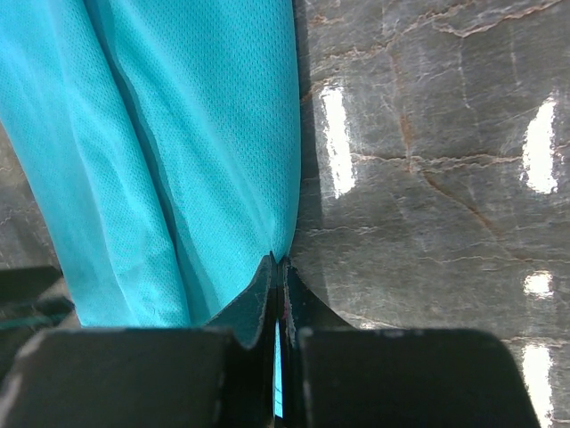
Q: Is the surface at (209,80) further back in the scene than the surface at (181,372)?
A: Yes
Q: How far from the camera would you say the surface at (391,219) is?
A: 13.1 cm
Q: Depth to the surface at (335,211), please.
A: 14.0 cm
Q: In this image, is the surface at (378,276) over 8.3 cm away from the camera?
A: Yes
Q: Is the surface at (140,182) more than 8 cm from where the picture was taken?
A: Yes
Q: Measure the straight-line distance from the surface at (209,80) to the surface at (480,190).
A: 10.4 cm
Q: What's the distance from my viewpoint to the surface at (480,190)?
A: 11.3 cm
